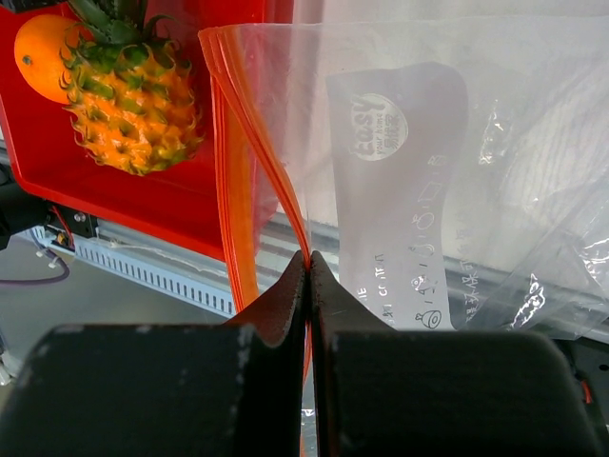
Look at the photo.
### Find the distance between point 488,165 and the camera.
about 28.3 cm

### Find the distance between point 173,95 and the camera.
about 29.4 cm

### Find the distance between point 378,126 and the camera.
about 29.5 cm

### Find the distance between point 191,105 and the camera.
about 31.0 cm

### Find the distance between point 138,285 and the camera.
about 50.9 cm

